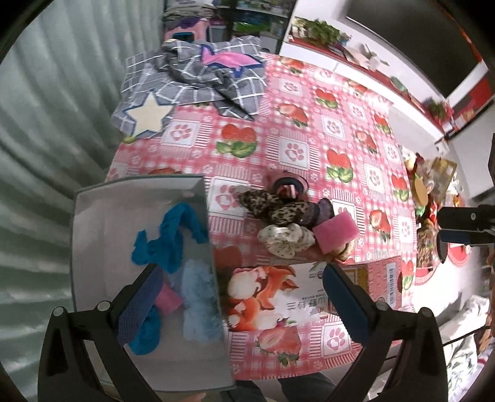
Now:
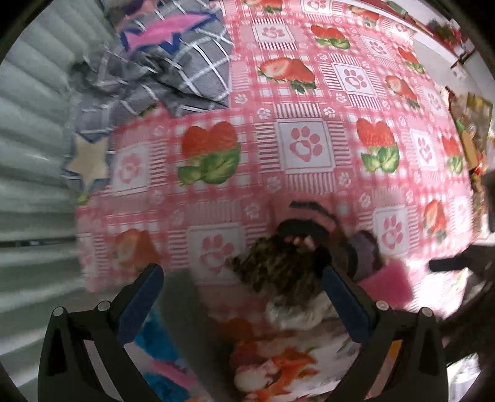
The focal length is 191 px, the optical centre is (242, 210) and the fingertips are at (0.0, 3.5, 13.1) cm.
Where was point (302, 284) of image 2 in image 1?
[288, 206]
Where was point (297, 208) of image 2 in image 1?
[287, 173]
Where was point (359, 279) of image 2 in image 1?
[321, 223]
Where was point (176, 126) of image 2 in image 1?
[220, 120]
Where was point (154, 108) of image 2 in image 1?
[207, 105]
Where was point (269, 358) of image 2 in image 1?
[259, 265]
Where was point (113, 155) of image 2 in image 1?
[170, 120]
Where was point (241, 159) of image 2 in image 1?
[256, 149]
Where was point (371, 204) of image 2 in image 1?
[330, 196]
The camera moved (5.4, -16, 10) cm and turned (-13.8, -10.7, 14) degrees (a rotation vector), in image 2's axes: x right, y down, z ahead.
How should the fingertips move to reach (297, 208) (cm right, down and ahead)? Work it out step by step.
In image 1: (287, 173)
Lens distortion: small
With the camera's turn undone = (287, 173) rotated by (13.8, 10.7, -14) degrees = (314, 101)
Parallax in y = 101 - 208 = -107 px
Pixels from centre = 101 - 210 = -109 px
Depth = (focal length * move down - pixels from centre * move ahead) / parallax = (191 * (-16) - (-109) * 10) / (-107) = (-3056 - (-1090)) / (-107) = -1966 / (-107) = 18.4 cm
Right of the camera = (x - centre x) * depth / focal length = (297 - 242) * 18.4 / 191 = 5.3 cm
Down from the camera = (y - centre y) * depth / focal length = (208 - 210) * 18.4 / 191 = -0.2 cm
From the fingertips = (right, down, depth) - fingertips = (5.3, -0.2, 18.4) - (0.0, 3.5, 13.1) = (5.3, -3.7, 5.3) cm
Between the fingers? no
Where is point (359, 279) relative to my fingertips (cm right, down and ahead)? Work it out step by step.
In image 1: (321, 223)
Lens distortion: too large to triangulate
Depth ~ 16.4 cm
Right of the camera ~ 12.3 cm
Down from the camera ~ 7.2 cm
From the fingertips = (right, down, depth) - fingertips = (12.3, 7.2, 16.4) - (0.0, 3.5, 13.1) = (12.3, 3.7, 3.3) cm
Between the fingers? no
